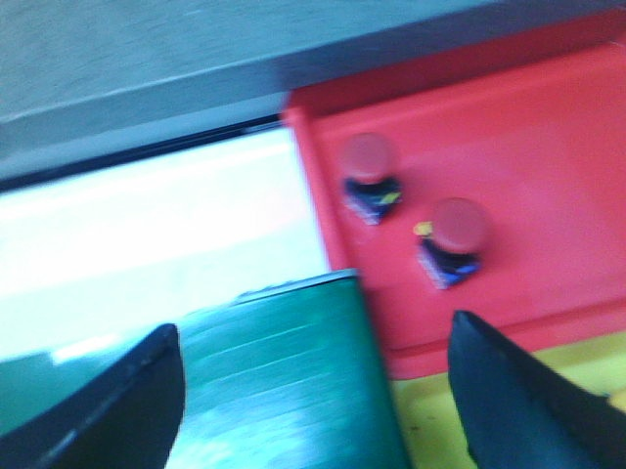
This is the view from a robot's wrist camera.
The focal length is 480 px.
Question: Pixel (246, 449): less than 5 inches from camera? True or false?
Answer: false

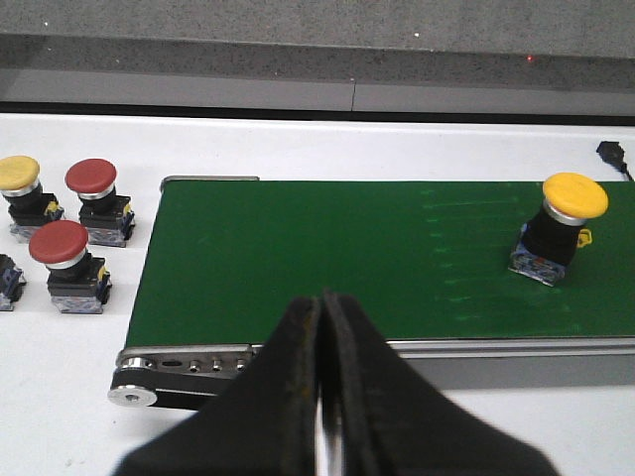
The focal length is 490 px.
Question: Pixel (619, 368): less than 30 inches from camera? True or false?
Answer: true

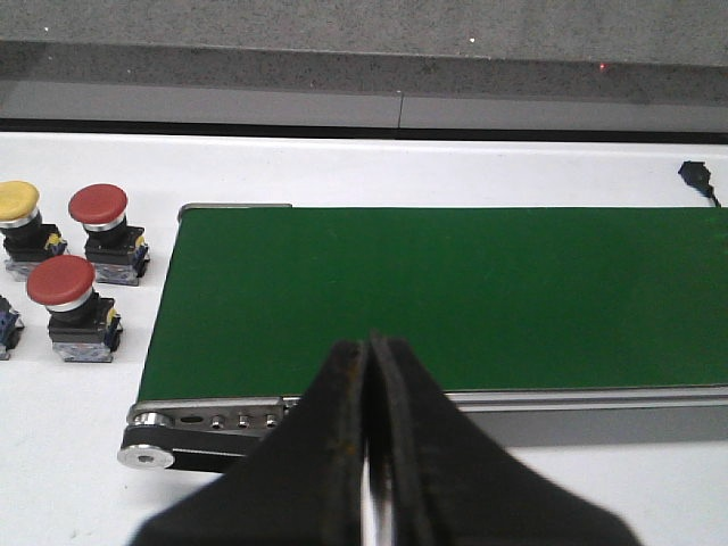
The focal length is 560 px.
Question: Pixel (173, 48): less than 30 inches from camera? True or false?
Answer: true

